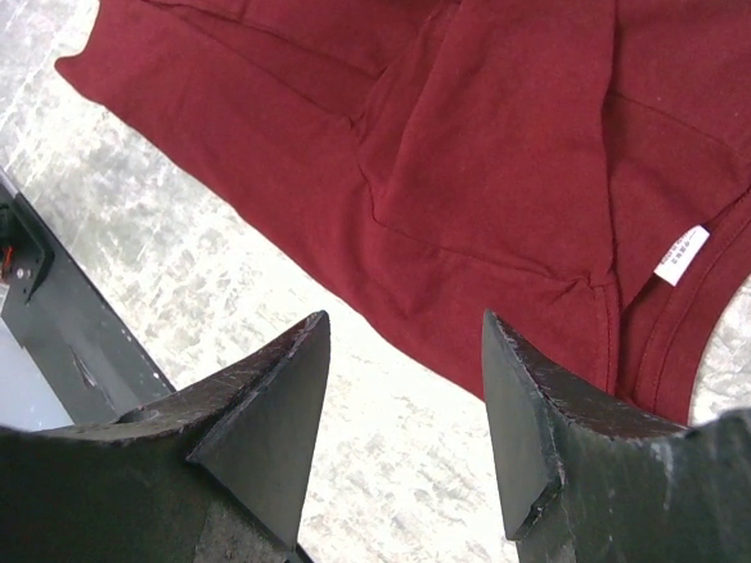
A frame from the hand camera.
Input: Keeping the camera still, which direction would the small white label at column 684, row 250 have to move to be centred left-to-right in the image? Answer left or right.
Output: left
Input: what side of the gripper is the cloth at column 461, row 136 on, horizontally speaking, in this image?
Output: right
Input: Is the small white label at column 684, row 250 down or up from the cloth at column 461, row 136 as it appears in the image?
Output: down
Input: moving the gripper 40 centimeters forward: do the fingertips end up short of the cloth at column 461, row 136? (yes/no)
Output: no
